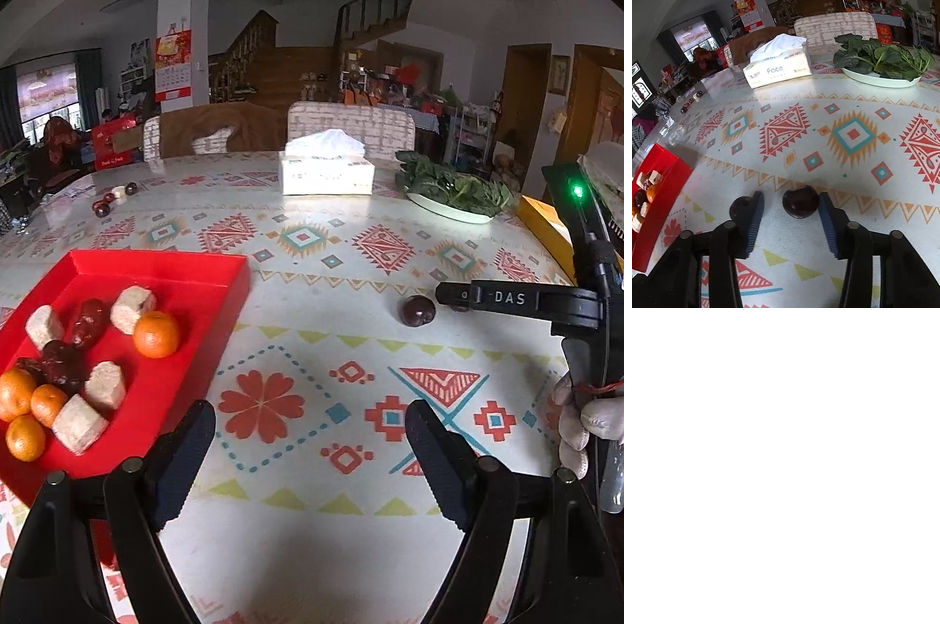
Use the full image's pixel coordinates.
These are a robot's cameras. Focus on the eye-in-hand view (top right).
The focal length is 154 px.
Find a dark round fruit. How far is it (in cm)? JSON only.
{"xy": [801, 204], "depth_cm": 11.1}
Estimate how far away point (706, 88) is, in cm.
54.3
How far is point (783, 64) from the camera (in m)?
0.266
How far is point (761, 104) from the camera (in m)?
0.265
